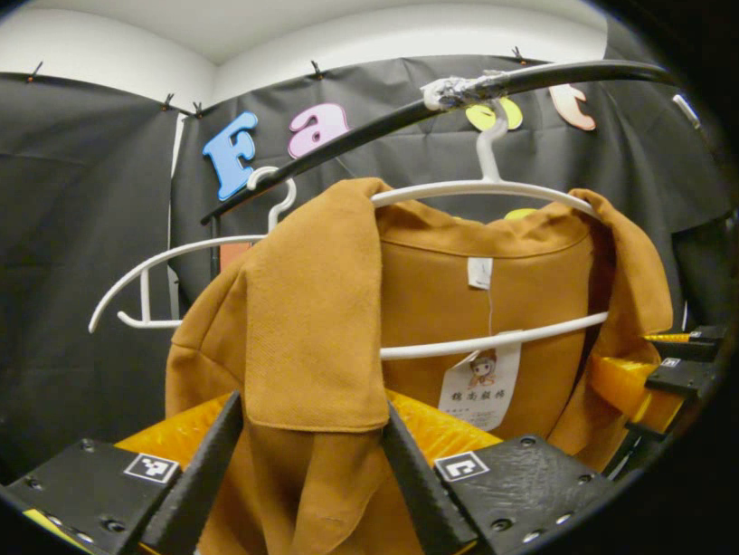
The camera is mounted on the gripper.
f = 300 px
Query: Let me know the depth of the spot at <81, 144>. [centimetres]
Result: ~45.2 cm
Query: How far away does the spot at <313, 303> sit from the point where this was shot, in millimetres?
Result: ~104 mm
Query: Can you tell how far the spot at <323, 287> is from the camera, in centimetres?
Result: ~10.6 cm
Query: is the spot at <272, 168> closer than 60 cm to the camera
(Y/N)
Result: Y
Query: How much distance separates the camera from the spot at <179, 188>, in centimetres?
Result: ~81.4 cm
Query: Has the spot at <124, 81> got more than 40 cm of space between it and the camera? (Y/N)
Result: Y
